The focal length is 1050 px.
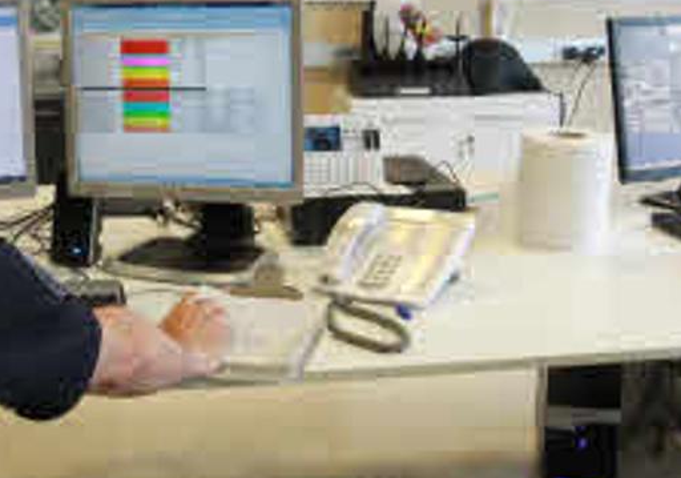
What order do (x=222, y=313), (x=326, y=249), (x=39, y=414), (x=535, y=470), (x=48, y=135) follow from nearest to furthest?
(x=39, y=414) < (x=222, y=313) < (x=326, y=249) < (x=48, y=135) < (x=535, y=470)

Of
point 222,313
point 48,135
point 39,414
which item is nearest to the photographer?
point 39,414

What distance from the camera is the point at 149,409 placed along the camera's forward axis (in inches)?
114

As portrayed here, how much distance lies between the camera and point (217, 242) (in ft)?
6.33

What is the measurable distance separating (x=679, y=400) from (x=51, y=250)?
1702 millimetres

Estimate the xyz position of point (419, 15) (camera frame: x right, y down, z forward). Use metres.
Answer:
(0.32, -0.90, 4.25)

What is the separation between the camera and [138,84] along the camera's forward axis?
181 cm

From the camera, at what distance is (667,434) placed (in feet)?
9.31

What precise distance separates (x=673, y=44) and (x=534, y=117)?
5.92 feet

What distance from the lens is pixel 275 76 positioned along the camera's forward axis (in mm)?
1792

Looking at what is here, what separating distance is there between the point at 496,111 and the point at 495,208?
5.47 feet

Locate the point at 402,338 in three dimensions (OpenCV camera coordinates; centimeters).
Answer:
(9, 15, 160)

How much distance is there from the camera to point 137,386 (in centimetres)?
133

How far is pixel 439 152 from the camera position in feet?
12.7

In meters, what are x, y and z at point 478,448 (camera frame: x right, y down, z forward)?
(0.34, 0.52, 2.76)

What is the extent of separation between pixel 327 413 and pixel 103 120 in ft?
4.40

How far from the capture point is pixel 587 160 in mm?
2002

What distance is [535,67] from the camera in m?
4.54

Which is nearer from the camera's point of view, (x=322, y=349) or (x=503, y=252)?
(x=322, y=349)

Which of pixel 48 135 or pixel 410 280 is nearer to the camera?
pixel 410 280

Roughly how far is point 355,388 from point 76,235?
1388 millimetres

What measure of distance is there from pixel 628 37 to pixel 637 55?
0.14ft
